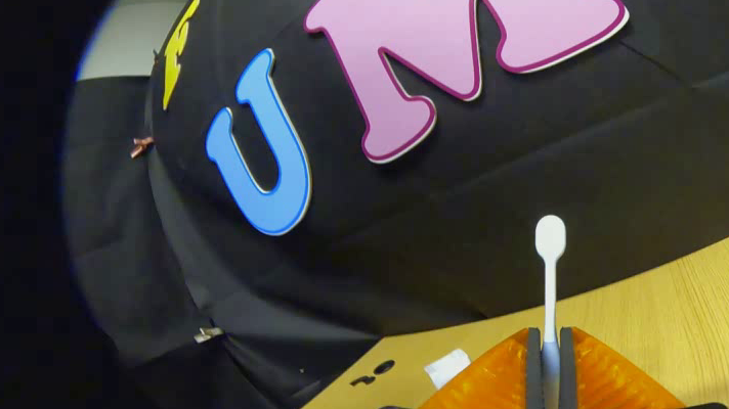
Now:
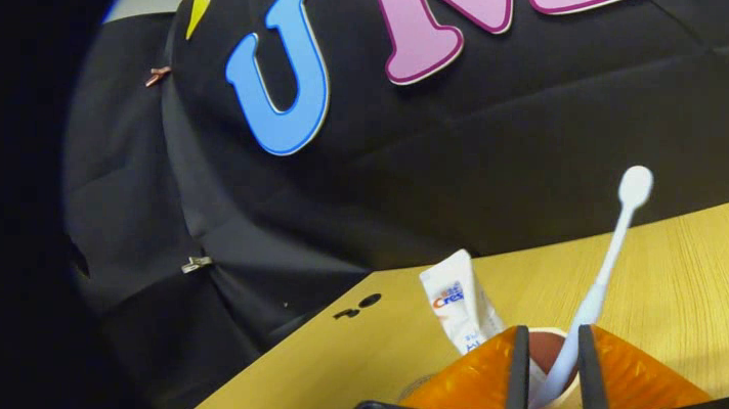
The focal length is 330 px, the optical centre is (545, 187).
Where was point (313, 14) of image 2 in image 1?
[282, 87]
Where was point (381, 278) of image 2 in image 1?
[392, 344]
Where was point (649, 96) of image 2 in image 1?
[635, 145]
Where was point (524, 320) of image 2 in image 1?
hidden
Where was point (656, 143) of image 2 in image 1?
[651, 189]
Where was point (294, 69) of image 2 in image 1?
[272, 147]
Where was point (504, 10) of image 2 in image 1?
[472, 74]
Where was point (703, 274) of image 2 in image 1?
[717, 318]
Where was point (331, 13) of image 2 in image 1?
[299, 85]
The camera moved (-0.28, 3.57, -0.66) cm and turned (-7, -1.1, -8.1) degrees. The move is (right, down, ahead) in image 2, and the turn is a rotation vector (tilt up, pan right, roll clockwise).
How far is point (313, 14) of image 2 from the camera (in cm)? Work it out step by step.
In image 1: (282, 87)
Lens distortion: too large to triangulate
Estimated depth ≈ 34.1 cm
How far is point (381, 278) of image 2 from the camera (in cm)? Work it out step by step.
In image 1: (392, 344)
Lens distortion: too large to triangulate
Estimated depth ≈ 62.8 cm
